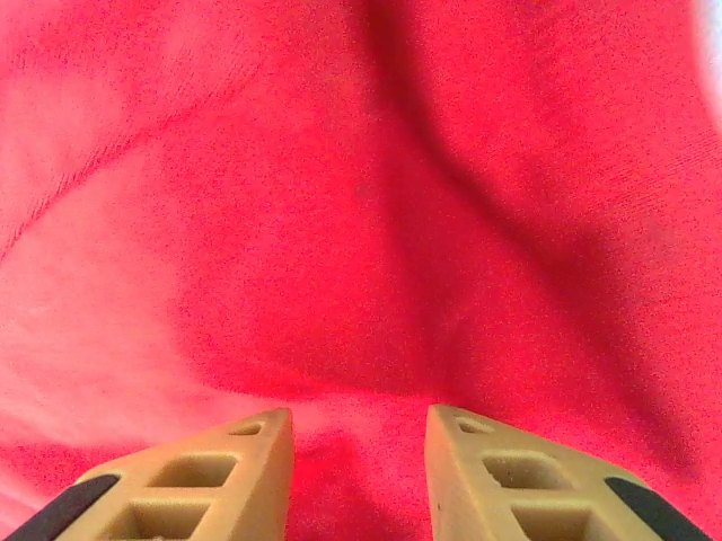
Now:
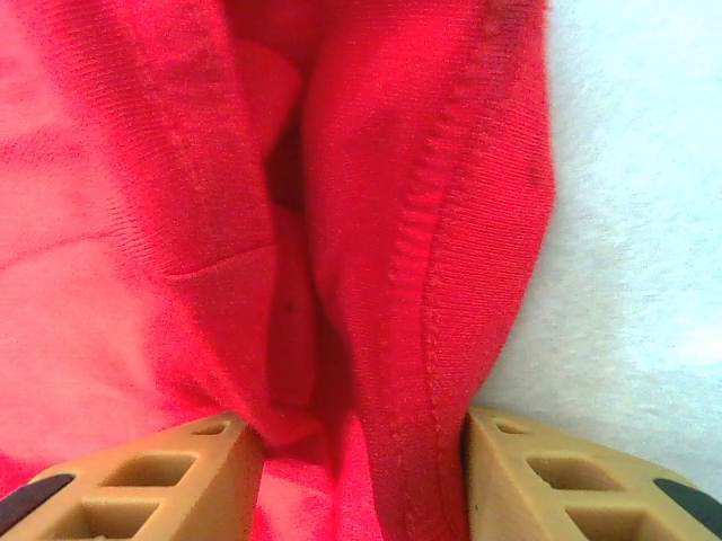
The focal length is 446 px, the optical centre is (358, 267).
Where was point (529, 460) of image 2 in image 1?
on the gripper
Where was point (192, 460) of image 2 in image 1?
on the gripper
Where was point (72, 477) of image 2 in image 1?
on the gripper
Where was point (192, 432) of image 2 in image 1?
on the gripper
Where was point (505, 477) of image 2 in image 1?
on the gripper
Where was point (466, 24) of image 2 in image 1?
out of view
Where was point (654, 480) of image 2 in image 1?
on the gripper
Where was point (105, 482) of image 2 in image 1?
on the gripper
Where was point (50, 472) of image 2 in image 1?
on the gripper
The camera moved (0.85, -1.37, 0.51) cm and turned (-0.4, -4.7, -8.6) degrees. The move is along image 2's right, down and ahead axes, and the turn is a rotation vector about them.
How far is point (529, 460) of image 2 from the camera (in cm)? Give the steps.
In image 1: it moves with the camera, so can't triangulate
Depth by eye ~ 7.0 cm
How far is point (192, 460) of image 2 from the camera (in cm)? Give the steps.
In image 1: it moves with the camera, so can't triangulate
Depth by eye ~ 7.1 cm
